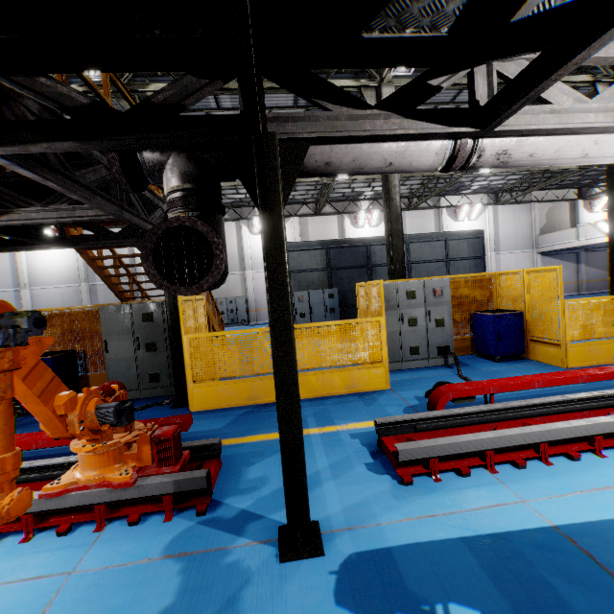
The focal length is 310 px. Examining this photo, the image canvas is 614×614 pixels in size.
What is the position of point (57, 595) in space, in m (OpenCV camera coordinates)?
(-1.90, 2.19, 2.33)

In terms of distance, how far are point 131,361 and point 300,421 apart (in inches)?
237

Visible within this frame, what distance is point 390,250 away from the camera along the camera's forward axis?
30.2ft

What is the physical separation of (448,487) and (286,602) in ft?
6.29

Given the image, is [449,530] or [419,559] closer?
[419,559]

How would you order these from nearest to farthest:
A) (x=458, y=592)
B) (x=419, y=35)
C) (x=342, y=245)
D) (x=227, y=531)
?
(x=458, y=592), (x=419, y=35), (x=227, y=531), (x=342, y=245)

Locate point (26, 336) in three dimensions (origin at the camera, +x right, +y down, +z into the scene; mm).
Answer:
(-2023, 211, 2213)

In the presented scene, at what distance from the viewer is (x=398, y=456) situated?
328 centimetres

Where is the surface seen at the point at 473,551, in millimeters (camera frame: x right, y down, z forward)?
(1307, 1917, 2410)

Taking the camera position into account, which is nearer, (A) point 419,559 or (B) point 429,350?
(A) point 419,559

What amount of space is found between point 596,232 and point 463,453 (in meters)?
26.1

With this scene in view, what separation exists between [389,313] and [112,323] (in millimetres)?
6457

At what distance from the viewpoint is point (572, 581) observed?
211cm

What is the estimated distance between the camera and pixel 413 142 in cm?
277

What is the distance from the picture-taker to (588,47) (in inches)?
69.2

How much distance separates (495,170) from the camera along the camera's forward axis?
57.4 feet

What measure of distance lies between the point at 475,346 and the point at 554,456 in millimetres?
5117

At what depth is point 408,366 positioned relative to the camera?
770cm

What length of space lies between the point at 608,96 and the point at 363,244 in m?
12.1

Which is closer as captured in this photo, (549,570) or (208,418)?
(549,570)

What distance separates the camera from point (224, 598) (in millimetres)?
2197

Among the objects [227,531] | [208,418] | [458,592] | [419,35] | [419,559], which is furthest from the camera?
[208,418]

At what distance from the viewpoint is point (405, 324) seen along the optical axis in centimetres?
762
